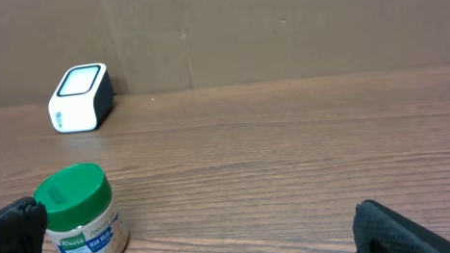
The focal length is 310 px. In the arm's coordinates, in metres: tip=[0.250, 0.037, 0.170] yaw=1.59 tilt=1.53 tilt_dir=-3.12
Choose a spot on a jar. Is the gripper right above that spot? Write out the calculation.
Jar: at (86, 230)
Going straight down, the gripper lands: below the picture
Gap right in the picture ≈ -0.132 m
Gap up in the picture ≈ 0.123 m
Picture right, in the arm's axes = (cos(yaw), sin(yaw)) = (cos(1.59), sin(1.59)) = (-0.019, 1.000)
Picture up, in the arm's axes = (-sin(yaw), cos(yaw)) = (-1.000, -0.019)
Move = gap right × picture right + gap up × picture up = -0.132 × (-0.019, 1.000) + 0.123 × (-1.000, -0.019) = (-0.120, -0.134) m
Goal = tip + move = (0.250, 0.037) + (-0.120, -0.134) = (0.130, -0.097) m
Length of the move = √((-0.120)² + (-0.134)²) = 0.180 m
Lined up (within 0.02 m)? 0.180 ≥ 0.02, so no
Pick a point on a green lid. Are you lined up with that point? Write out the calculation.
Green lid: at (75, 193)
Going straight down, the gripper lands: below the picture
Gap right in the picture ≈ -0.138 m
Gap up in the picture ≈ 0.141 m
Picture right, in the arm's axes = (cos(yaw), sin(yaw)) = (cos(1.59), sin(1.59)) = (-0.019, 1.000)
Picture up, in the arm's axes = (-sin(yaw), cos(yaw)) = (-1.000, -0.019)
Move = gap right × picture right + gap up × picture up = -0.138 × (-0.019, 1.000) + 0.141 × (-1.000, -0.019) = (-0.138, -0.141) m
Goal = tip + move = (0.250, 0.037) + (-0.138, -0.141) = (0.112, -0.104) m
Length of the move = √((-0.138)² + (-0.141)²) = 0.197 m
Lined up (within 0.02 m)? 0.197 ≥ 0.02, so no
